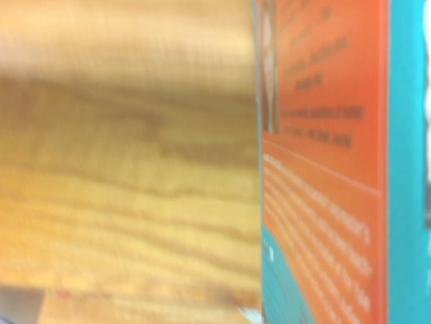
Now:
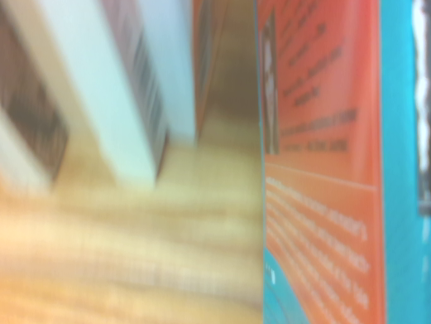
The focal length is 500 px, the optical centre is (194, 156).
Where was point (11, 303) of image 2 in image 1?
[42, 213]
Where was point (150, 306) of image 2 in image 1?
[178, 210]
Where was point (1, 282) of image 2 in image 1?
[31, 194]
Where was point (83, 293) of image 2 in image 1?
[112, 201]
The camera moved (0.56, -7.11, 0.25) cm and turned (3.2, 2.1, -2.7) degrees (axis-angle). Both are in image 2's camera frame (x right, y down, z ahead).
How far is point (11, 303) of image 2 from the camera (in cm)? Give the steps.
Match in image 1: (42, 213)
Lens distortion: small
With the camera's turn undone = (42, 213) rotated by (-3.2, -2.1, 2.7) degrees = (17, 235)
Shift in y = 235 - 303 = -68 px
Pixels from centre = 235 - 156 = 79 px
Depth = (focal length · move down - pixels from centre · move ahead) / shift = (500 · (-7.11) - 79 · 0.25) / (-68) = (-3555 - 19.75) / (-68) = -3574.75 / (-68) = 52.6 cm
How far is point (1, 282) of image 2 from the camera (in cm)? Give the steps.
Match in image 1: (31, 194)
Lens distortion: small
With the camera's turn undone = (31, 194) rotated by (-3.2, -2.1, 2.7) degrees = (7, 215)
Shift in y = 215 - 282 = -67 px
Pixels from centre = 215 - 156 = 59 px
Depth = (focal length · move down - pixels from centre · move ahead) / shift = (500 · (-7.11) - 59 · 0.25) / (-67) = (-3555 - 14.75) / (-67) = -3569.75 / (-67) = 53.3 cm
